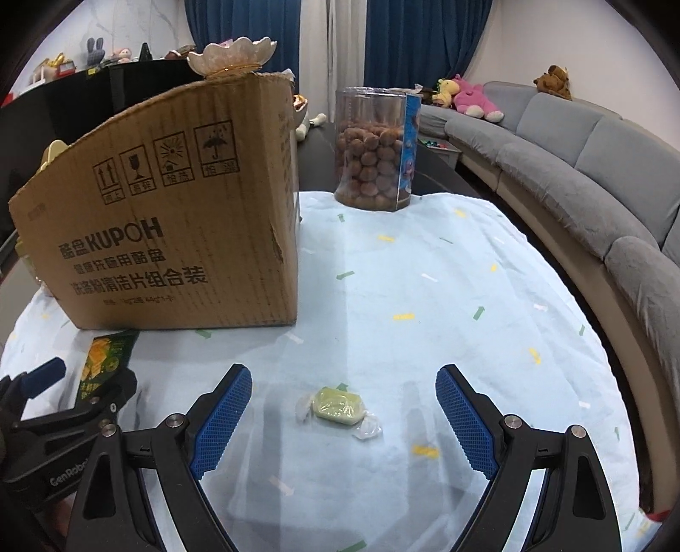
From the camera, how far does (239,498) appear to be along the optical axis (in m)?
0.10

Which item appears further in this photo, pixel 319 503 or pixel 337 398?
pixel 337 398

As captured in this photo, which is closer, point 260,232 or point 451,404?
point 451,404

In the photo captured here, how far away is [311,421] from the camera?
0.425 ft

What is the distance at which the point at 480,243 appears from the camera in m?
0.25

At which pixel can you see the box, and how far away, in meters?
(170, 221), 0.105 meters

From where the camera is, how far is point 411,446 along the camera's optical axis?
0.12m

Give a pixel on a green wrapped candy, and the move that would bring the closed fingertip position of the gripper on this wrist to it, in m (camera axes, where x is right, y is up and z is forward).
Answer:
[340,406], offset (-0.003, -0.023, -0.001)

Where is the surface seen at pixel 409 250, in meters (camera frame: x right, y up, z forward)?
(0.060, 0.039, 0.237)

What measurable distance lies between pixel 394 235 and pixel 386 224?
2.0 cm

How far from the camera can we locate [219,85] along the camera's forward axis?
6.7 centimetres

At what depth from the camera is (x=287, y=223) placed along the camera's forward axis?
0.462ft

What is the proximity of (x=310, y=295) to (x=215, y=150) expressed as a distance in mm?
128

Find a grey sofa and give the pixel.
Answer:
(574, 170)

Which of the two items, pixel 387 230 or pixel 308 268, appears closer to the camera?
pixel 308 268

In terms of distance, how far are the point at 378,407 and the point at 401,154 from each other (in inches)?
9.64

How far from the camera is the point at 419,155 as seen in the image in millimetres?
509

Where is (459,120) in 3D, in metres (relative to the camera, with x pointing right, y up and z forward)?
(0.724, 1.075, 1.266)

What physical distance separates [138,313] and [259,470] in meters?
0.14

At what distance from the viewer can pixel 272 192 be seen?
0.11 meters
